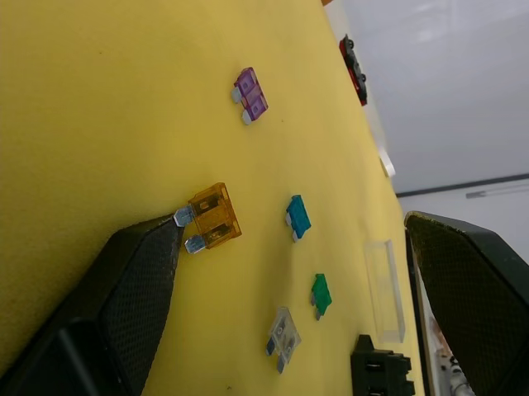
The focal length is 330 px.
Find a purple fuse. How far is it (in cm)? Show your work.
Position in the image: (250, 95)
Opposite edges: (239, 74), (257, 118)
Size in pixels = √((257 − 239)² + (118 − 74)²) = 48 px
True size ≈ 1.9 cm
Distance = focal length × true size / size in pixels = 330 × 1.9 / 48 = 13.1 cm
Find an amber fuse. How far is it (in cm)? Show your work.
Position in the image: (212, 219)
Opposite edges: (196, 194), (217, 245)
Size in pixels = √((217 − 196)² + (245 − 194)²) = 55 px
True size ≈ 1.6 cm
Distance = focal length × true size / size in pixels = 330 × 1.6 / 55 = 9.6 cm
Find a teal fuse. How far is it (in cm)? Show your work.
Position in the image: (299, 218)
Opposite edges: (290, 199), (303, 235)
Size in pixels = √((303 − 290)² + (235 − 199)²) = 38 px
True size ≈ 2.0 cm
Distance = focal length × true size / size in pixels = 330 × 2.0 / 38 = 17.4 cm
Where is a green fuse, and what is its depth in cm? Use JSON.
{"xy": [321, 295], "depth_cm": 17.2}
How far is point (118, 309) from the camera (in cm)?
5.6
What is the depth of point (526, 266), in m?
0.06
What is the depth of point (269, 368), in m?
0.12
